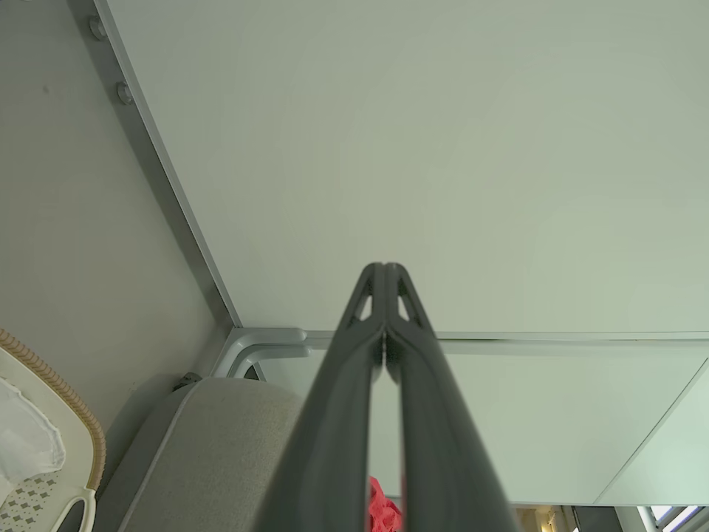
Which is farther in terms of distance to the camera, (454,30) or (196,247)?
(196,247)

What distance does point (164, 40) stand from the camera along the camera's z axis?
551mm

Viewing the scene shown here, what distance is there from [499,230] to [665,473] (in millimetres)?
1006

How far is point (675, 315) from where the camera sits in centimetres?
70.7

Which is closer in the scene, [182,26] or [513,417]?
[182,26]

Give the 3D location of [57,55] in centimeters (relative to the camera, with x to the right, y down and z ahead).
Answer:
(-45.7, -32.6, 55.7)

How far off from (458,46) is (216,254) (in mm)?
586

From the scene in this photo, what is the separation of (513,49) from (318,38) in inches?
11.23

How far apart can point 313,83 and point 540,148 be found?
0.382 metres

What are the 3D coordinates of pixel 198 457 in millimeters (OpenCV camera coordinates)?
(-264, 325, 596)

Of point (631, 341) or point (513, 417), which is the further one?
point (513, 417)

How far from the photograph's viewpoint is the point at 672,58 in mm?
473

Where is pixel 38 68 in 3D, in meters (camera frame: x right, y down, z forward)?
(-0.466, -0.291, 0.530)

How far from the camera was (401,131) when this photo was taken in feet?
1.964

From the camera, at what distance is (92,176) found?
2.046 feet

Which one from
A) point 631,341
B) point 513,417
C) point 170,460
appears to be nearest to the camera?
point 170,460

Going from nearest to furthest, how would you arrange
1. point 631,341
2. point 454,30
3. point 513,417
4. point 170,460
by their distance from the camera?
point 454,30
point 170,460
point 631,341
point 513,417

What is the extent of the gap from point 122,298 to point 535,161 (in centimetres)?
77.7

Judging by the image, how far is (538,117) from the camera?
1.810ft

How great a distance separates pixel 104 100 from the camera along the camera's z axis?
0.640 m

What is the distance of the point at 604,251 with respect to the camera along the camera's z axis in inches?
25.92

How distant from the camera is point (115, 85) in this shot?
23.40 inches

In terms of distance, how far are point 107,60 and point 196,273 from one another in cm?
42.7
